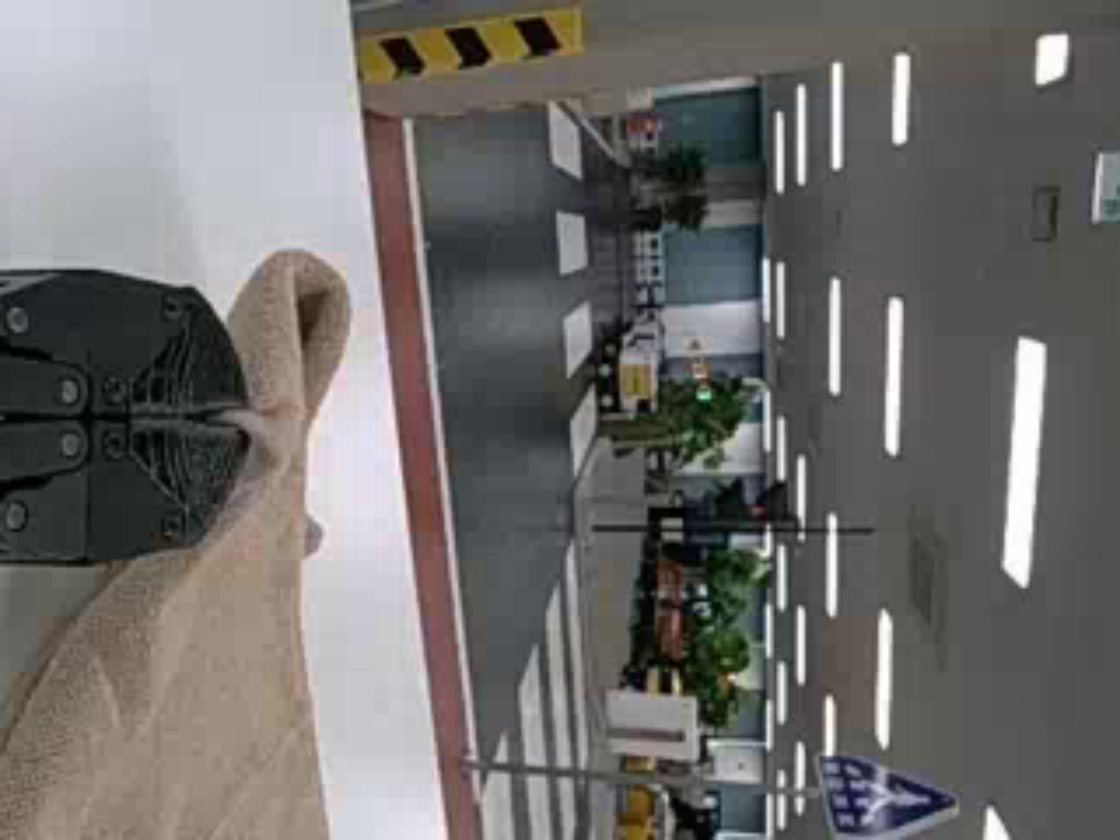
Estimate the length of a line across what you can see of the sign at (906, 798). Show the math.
True size ≈ 48.4 cm
Edges: (824, 798), (953, 798)
Size in pixels = 953 - 824 = 129 px
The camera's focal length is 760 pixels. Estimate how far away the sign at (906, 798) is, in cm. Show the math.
Distance from the camera = focal length · true size / size in pixels = 760 · 48.4 / 129 = 285.1 cm
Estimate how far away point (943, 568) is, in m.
5.12
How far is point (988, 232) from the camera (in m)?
4.16
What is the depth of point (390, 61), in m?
2.09
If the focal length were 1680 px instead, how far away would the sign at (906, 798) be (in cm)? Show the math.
Distance from the camera = focal length · true size / size in pixels = 1680 · 48.4 / 129 = 630.3 cm
